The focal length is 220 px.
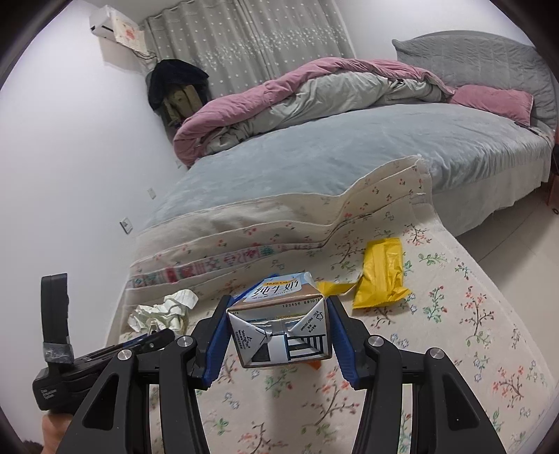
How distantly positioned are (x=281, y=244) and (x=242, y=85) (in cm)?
267.7

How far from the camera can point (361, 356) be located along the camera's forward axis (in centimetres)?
6.6

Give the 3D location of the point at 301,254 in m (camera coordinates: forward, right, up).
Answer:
(0.326, 0.031, -0.012)

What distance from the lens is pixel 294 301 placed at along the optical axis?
0.310ft

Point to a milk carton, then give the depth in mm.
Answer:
(280, 328), 92 mm

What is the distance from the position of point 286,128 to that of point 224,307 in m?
0.973

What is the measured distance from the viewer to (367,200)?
0.295m

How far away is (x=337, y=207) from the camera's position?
27.1 cm

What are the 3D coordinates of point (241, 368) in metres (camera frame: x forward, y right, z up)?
(0.228, -0.047, -0.148)

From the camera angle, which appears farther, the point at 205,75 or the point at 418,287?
the point at 205,75

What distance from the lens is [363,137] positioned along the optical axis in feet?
1.501

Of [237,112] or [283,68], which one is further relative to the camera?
[283,68]

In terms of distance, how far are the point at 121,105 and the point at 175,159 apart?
991 mm

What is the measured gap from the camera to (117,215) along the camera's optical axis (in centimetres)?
97.8

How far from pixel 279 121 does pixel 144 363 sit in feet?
3.374

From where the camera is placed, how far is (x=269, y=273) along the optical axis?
0.327 meters

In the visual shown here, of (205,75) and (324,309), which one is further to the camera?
(205,75)

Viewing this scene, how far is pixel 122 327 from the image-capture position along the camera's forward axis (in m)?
0.320
